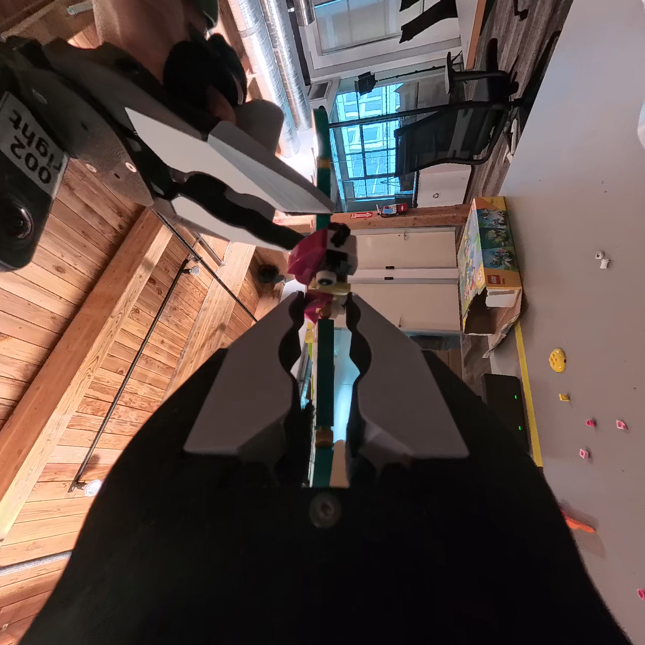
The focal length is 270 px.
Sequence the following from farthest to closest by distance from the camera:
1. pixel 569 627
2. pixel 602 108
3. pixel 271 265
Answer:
pixel 271 265, pixel 602 108, pixel 569 627

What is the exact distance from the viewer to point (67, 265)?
2.148 meters

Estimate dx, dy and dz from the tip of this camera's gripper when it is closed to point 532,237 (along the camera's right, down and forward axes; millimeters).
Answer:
(361, -131, 313)

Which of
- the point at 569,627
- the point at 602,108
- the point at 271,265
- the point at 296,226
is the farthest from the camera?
the point at 271,265

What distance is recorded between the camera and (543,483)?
5.8cm

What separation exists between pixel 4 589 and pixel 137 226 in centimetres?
292.3

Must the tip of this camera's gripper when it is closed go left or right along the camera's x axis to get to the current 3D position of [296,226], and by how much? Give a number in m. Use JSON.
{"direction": "left", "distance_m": 0.375}

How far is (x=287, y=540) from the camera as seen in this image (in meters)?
0.046

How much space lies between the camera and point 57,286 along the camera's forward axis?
2096mm

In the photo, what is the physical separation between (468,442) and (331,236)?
0.074 metres

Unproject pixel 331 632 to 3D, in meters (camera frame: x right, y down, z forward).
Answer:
(0.001, 0.043, 0.037)

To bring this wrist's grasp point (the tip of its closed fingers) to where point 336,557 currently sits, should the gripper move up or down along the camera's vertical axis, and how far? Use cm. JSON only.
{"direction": "down", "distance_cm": 5.3}

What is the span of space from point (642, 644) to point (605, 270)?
0.338 metres

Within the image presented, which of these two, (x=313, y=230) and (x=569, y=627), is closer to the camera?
(x=569, y=627)

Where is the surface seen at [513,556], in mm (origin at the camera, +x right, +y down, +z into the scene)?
(31, 38, 44)

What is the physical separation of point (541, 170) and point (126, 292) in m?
2.667

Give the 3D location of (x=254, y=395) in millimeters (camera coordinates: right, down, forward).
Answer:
(-19, 21, 77)

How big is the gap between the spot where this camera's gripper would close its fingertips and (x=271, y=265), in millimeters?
5030

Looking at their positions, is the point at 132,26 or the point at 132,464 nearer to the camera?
the point at 132,464

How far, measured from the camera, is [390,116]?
307.3 centimetres

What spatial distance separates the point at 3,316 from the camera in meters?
1.817

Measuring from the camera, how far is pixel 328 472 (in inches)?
4.30

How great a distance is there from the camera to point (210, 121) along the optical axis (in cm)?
12.1

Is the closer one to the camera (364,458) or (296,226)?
(364,458)

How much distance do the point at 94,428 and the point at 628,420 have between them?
3272 millimetres

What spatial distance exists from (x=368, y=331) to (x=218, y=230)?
0.436 ft

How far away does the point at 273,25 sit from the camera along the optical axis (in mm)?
3929
